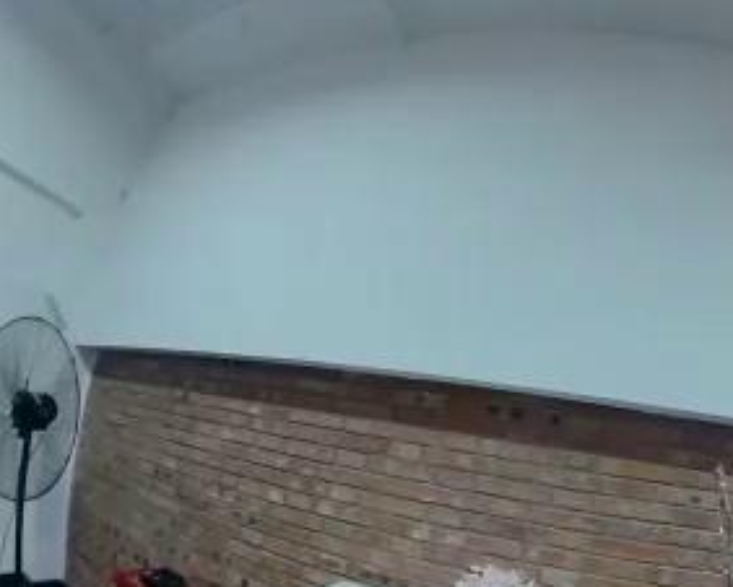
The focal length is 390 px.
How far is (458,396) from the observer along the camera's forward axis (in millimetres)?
1173

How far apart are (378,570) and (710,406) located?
1.095 metres

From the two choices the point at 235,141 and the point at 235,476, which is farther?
the point at 235,141

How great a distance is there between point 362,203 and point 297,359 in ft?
1.997

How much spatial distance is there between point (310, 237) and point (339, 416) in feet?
2.205

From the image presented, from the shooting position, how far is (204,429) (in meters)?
1.603

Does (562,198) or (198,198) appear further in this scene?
(198,198)

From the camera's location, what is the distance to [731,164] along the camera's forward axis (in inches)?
38.15

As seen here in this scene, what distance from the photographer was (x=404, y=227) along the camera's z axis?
1.392 meters

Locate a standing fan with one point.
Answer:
(19, 422)

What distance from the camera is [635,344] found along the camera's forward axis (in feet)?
2.863

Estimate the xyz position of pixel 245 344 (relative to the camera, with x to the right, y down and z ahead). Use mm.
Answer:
(-441, 168, 1486)

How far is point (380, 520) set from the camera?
109.3 cm

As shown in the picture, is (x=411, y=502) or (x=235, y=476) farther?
(x=235, y=476)

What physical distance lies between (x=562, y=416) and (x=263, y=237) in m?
1.326

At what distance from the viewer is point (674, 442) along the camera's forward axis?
2.653 ft

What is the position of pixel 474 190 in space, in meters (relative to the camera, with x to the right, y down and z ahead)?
(0.342, -0.356, 1.338)

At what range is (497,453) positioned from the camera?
3.382 ft
